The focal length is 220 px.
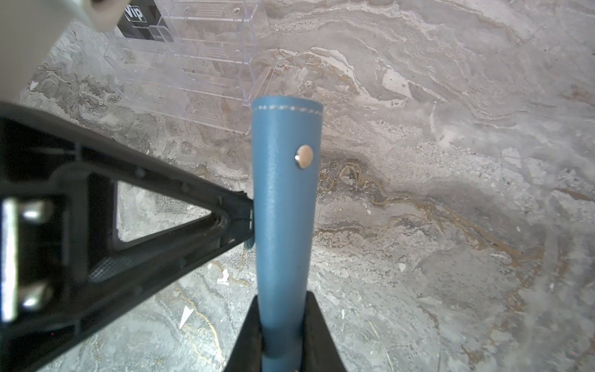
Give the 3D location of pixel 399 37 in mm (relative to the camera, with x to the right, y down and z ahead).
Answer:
(107, -148, 241)

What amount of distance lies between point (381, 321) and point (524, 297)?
3.78 inches

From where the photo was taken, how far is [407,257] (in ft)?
0.61

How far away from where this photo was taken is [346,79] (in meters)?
0.24

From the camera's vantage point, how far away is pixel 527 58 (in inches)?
8.31

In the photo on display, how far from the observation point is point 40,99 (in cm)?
34.2

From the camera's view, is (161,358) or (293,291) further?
(161,358)

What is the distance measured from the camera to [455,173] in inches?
7.77

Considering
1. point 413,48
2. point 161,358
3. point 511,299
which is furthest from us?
point 413,48

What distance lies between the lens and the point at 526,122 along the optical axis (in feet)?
0.65

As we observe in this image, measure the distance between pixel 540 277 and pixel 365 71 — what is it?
8.21 inches

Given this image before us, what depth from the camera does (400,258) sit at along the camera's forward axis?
0.616ft

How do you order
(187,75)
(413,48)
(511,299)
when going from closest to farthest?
(511,299), (413,48), (187,75)

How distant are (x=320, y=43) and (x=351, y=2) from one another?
0.06 m

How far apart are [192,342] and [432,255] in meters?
0.22

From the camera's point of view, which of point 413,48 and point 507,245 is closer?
point 507,245

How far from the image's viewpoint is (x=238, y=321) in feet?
0.65

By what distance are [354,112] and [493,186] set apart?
0.416 feet

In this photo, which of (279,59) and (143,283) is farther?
(279,59)

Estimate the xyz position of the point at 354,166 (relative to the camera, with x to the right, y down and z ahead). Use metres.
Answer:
(0.052, -0.018, 0.214)

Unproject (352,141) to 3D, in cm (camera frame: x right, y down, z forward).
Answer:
(5.2, -4.1, 22.1)

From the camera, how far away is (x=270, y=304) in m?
0.07

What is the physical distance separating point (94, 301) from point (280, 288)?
0.06 metres
